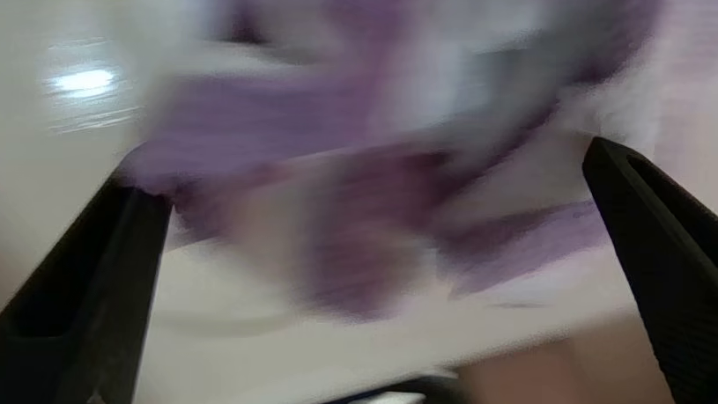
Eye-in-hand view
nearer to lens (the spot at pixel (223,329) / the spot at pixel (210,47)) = spot at pixel (210,47)
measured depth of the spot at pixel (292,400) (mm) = 274
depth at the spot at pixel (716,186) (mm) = 204
